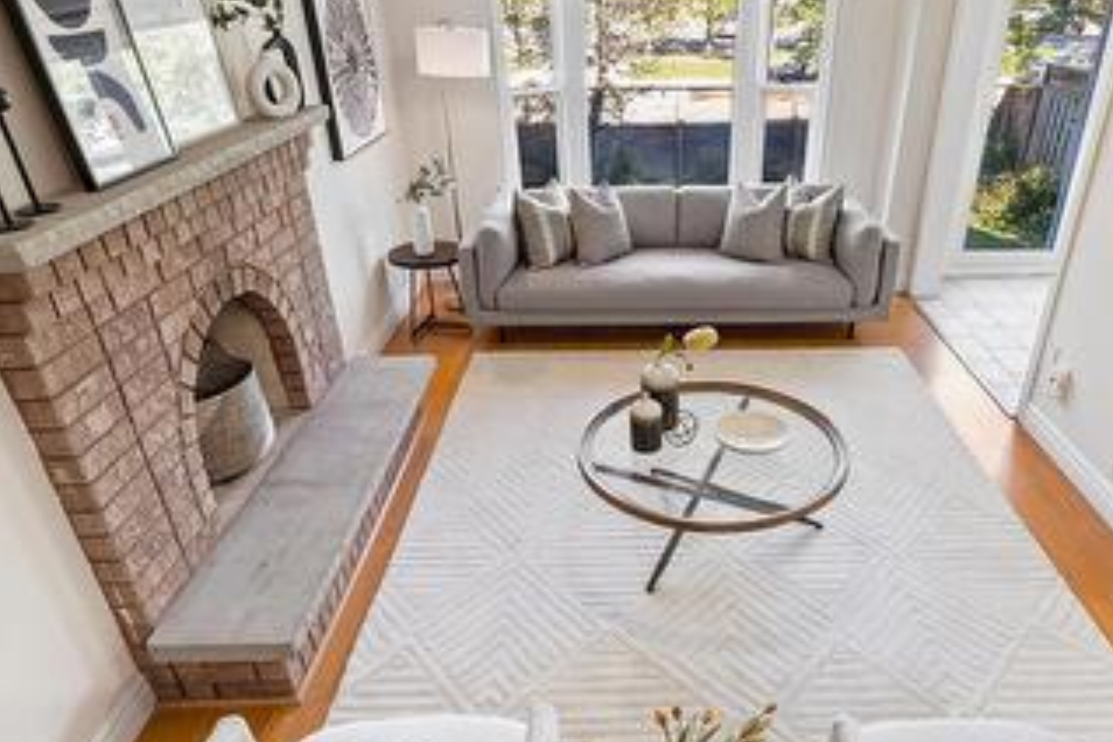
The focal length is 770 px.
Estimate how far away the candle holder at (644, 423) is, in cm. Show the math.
Edges: (641, 393), (641, 454)
True span ≈ 21.5 cm
Span in the image = 454 - 393 = 61 px
Distance = focal length · true span / span in the image = 770 · 21.5 / 61 = 271.4 cm
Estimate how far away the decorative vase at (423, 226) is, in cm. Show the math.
Edges: (423, 202), (423, 255)
True span ≈ 30.4 cm
Span in the image = 255 - 202 = 53 px
Distance = focal length · true span / span in the image = 770 · 30.4 / 53 = 441.7 cm
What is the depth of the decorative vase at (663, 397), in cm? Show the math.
Edges: (666, 357), (666, 430)
True span ≈ 25.8 cm
Span in the image = 430 - 357 = 73 px
Distance = focal length · true span / span in the image = 770 · 25.8 / 73 = 272.1 cm
